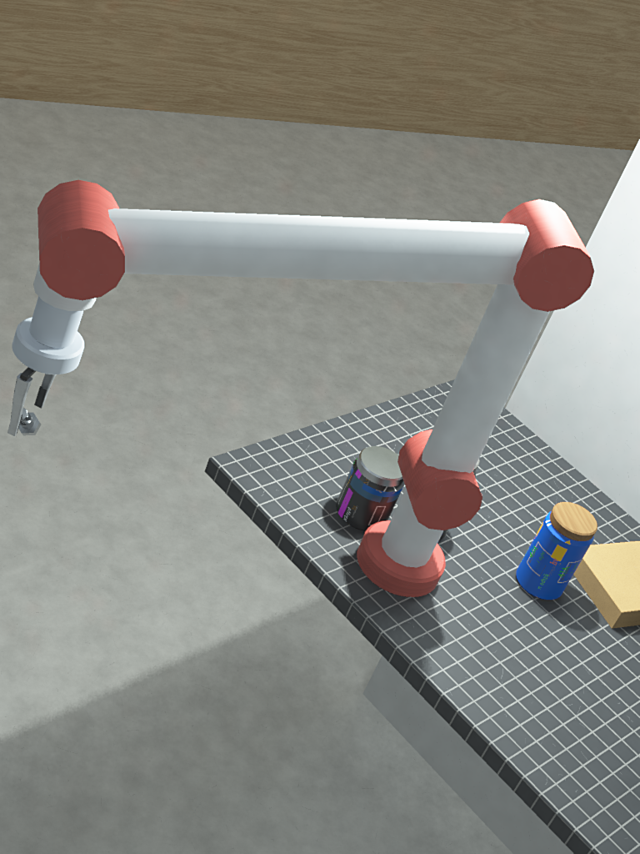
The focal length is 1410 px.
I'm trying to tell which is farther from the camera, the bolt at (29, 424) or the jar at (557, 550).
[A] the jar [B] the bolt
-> A
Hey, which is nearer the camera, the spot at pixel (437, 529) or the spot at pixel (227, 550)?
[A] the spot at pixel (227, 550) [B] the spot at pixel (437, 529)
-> B
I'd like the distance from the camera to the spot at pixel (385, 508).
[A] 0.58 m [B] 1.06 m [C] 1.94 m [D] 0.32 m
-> C
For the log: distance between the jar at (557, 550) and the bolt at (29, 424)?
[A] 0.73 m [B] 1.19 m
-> A
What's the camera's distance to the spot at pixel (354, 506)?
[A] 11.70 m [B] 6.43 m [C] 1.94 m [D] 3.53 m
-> C
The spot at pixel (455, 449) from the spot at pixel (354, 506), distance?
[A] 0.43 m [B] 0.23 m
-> B
